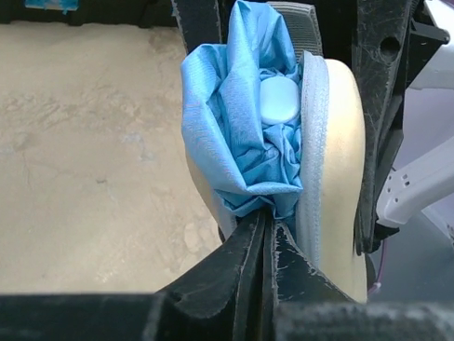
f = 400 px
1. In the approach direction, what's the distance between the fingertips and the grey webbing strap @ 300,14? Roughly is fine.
About 8 cm.
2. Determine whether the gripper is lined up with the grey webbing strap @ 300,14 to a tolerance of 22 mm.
No.
